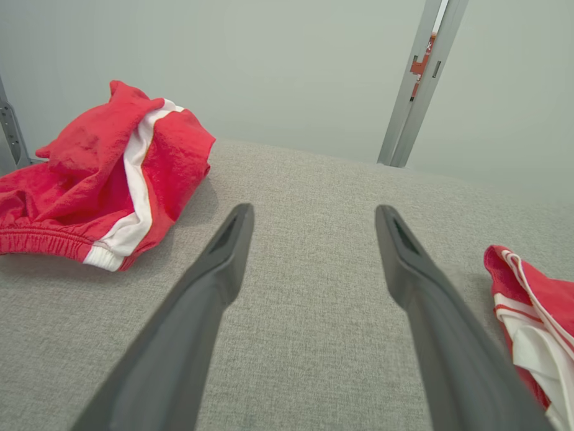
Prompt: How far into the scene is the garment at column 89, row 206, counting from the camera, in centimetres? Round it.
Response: approx. 22 cm

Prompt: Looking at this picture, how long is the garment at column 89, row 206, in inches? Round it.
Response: approx. 6 in

